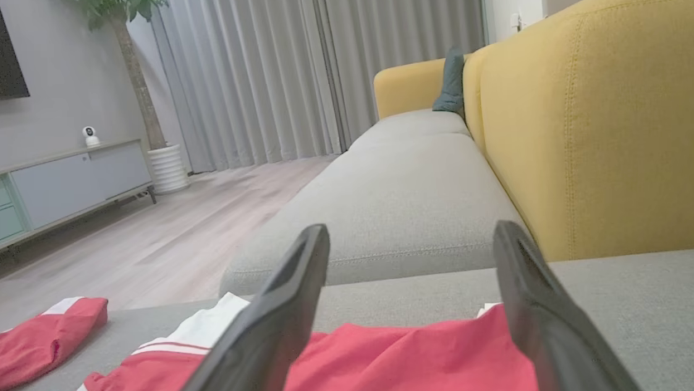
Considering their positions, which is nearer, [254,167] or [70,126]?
[70,126]

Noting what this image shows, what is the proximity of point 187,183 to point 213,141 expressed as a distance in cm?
61.1

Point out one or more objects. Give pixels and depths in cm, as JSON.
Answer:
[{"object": "red hem", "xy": [414, 386], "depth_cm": 28.1}]

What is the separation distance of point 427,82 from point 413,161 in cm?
175.1

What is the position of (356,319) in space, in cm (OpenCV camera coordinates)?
(1.0, 12.3, 40.7)

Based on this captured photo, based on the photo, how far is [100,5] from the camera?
10.854 feet

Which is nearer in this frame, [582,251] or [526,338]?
[526,338]

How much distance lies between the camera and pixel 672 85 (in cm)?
45.2

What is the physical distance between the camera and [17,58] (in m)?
2.807

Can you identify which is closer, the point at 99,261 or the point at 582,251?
the point at 582,251

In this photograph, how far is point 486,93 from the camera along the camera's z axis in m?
1.286

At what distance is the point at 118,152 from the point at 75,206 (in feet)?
1.767

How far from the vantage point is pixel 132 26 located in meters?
3.717

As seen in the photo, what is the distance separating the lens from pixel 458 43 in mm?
3544

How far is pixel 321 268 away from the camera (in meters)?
0.101

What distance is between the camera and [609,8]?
47.6 cm

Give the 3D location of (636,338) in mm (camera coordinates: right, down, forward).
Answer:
(226, 112, 287)

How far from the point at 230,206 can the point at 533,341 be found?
2720 millimetres
